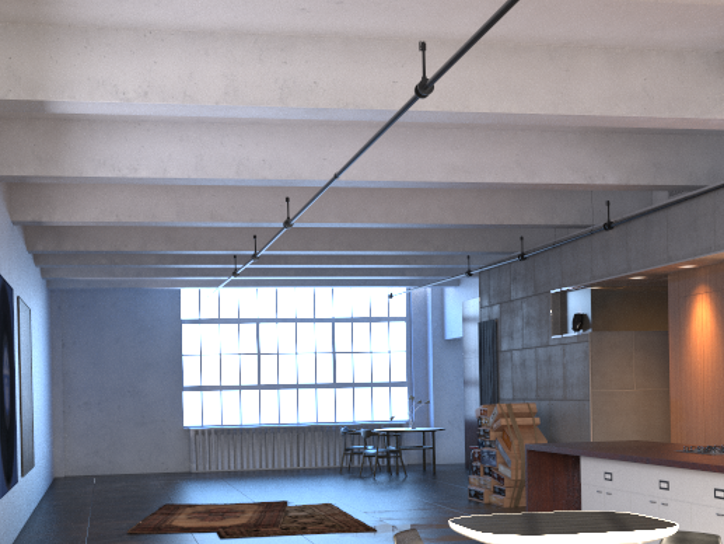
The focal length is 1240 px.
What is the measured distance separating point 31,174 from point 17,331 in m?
3.73

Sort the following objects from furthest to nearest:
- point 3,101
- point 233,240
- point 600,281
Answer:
point 233,240
point 600,281
point 3,101

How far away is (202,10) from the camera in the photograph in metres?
8.23

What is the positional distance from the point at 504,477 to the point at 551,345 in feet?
6.02

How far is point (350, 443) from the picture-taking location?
2451 centimetres

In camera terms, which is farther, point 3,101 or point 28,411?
point 28,411

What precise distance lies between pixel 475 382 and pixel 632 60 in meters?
13.8

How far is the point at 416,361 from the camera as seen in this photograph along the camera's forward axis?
25.2 metres

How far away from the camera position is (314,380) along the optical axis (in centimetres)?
2485

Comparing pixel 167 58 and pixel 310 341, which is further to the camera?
pixel 310 341

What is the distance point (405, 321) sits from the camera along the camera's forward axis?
83.1 ft

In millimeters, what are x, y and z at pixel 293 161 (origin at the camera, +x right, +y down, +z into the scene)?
(-637, -1007, 11673)

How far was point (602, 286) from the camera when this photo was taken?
49.2 feet

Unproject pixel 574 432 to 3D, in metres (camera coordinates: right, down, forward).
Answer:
(2.61, 1.96, 15.08)

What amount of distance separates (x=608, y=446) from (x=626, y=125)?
288 centimetres

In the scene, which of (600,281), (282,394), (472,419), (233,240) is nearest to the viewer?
(600,281)

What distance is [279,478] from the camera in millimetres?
21448

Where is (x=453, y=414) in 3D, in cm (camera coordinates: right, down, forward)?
(184, 286, 2483)

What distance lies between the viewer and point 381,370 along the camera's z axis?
2515cm

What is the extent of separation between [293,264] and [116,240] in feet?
10.6

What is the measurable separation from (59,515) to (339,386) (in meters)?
9.93

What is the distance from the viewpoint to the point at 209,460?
23961 millimetres

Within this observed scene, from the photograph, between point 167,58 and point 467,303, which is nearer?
point 167,58
